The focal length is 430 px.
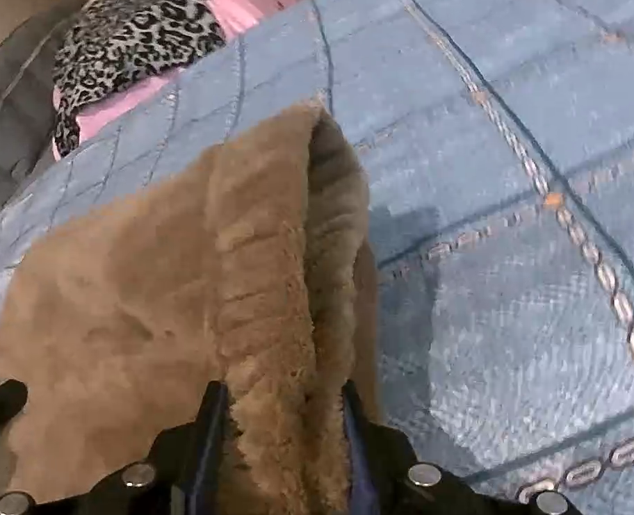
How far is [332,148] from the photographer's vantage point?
6.50 inches

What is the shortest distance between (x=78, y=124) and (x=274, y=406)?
1217mm

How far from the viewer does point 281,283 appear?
127 mm

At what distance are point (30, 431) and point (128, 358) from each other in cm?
7.5

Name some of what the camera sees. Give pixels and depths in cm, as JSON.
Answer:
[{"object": "pants", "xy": [163, 313], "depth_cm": 17.1}]

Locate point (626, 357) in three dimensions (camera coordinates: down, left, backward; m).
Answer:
(0.031, -0.105, -0.114)

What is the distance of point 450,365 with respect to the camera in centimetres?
15.5

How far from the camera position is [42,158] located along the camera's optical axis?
1.327m

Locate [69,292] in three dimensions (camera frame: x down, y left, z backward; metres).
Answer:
(0.018, 0.139, -0.213)

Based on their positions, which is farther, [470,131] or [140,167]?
[140,167]

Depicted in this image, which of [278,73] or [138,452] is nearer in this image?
[138,452]

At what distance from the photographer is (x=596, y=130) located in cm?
20.1

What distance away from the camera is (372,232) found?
0.246 metres

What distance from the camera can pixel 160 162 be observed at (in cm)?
52.7

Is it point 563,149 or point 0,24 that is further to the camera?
point 0,24

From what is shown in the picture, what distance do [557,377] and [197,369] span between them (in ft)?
0.421

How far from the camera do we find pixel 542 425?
0.390 ft

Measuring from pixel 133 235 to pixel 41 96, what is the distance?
1759mm
